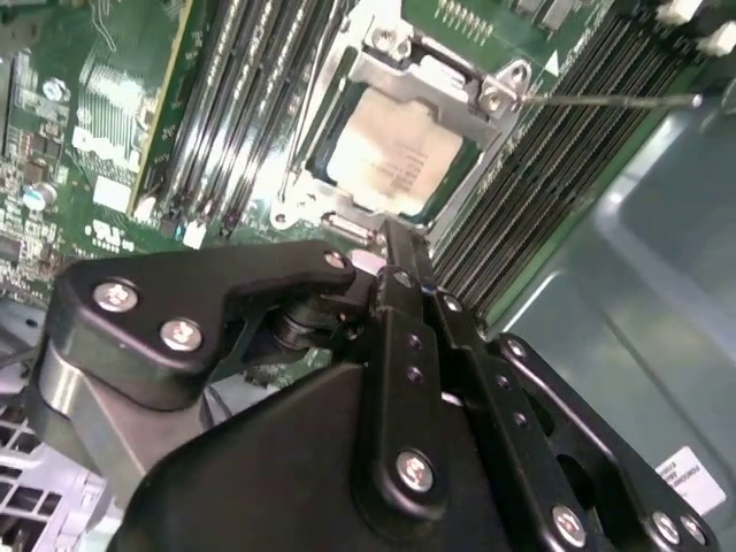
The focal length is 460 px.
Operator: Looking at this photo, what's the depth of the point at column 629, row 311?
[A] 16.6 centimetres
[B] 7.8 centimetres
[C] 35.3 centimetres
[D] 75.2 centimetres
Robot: A
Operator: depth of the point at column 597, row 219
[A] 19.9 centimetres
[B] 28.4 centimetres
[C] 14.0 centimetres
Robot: A
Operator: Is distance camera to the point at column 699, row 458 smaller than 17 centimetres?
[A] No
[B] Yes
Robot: B
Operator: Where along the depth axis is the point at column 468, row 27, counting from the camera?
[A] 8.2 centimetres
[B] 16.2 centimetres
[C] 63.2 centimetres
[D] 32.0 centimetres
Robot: B
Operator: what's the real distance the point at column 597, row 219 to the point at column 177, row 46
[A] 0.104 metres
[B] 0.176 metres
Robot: B
